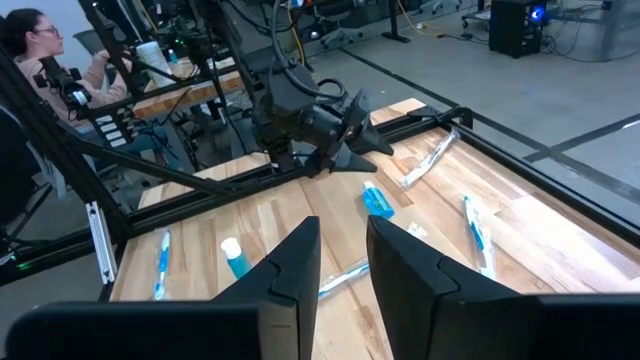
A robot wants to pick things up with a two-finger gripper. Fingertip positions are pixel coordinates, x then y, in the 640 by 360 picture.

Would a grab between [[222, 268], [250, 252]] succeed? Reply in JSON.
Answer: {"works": true}

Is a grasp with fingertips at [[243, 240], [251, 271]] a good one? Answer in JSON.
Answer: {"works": false, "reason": "slips"}

